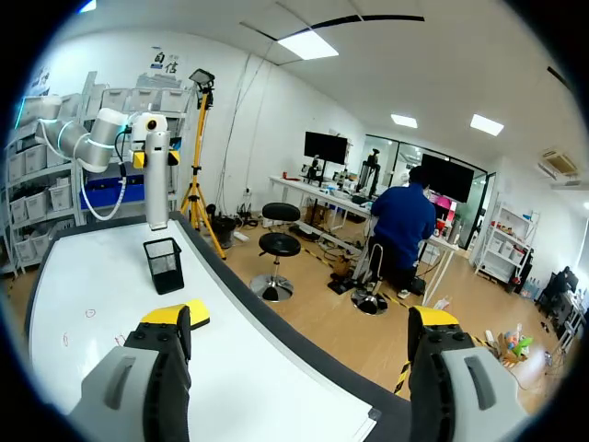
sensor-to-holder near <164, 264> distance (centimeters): 32
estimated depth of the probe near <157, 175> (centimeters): 27
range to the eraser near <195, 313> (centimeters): 30
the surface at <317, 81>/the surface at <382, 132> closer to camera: surface at <317, 81>
